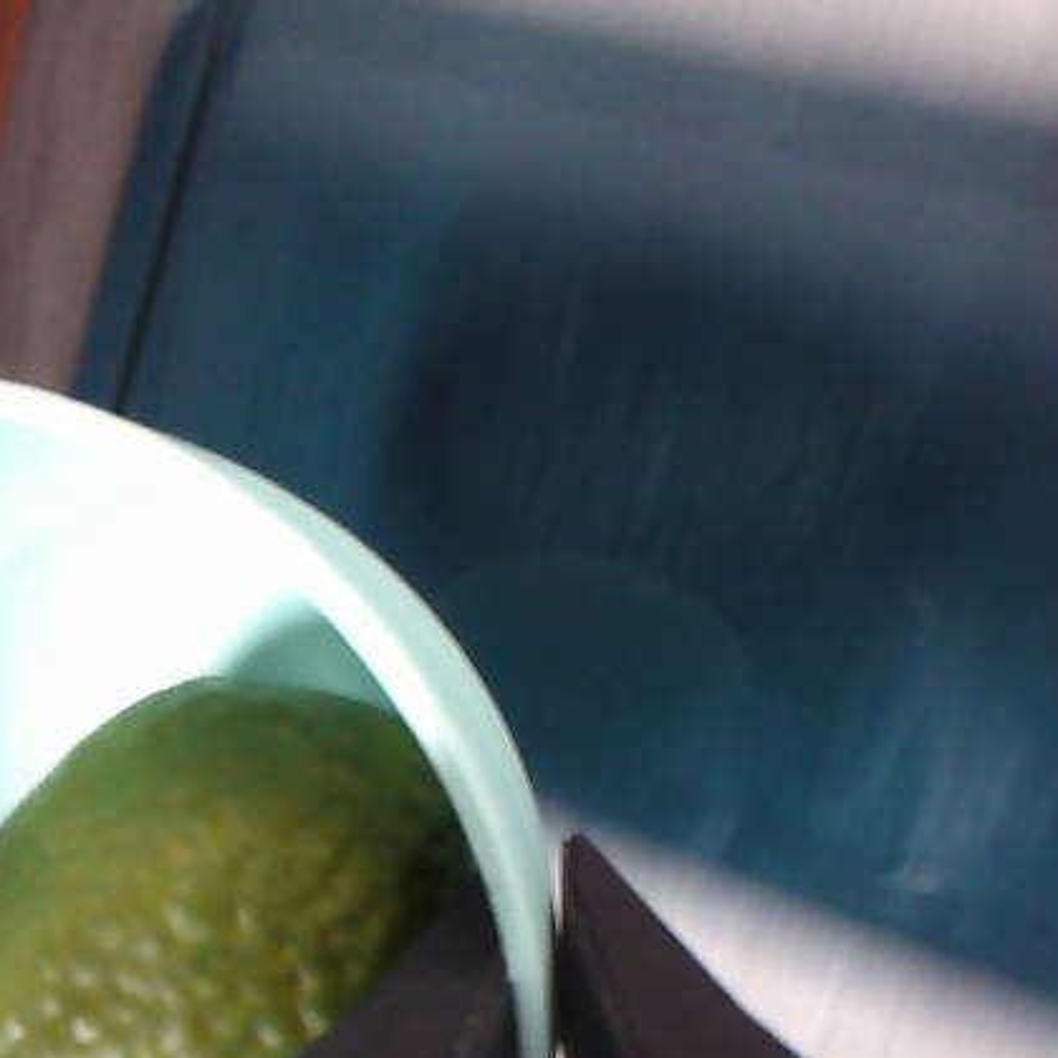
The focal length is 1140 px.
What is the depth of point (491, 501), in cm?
23.9
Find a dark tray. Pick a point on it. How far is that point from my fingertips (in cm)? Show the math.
Where the fingertips would meet: at (549, 875), depth ~ 12.3 cm
Dark tray: at (842, 453), depth ~ 22.3 cm
Forward = object depth - fingertip depth = 22.3 - 12.3 = 10.0 cm
Right of the fingertips ~ 5.8 cm
Down from the fingertips ~ -5.9 cm
Total distance = sqrt(forward**2 + right**2 + down**2) = sqrt(10.0**2 + 5.8**2 + (-5.9)**2) = 13.0 cm
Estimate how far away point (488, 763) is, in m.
0.089
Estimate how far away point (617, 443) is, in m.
0.233
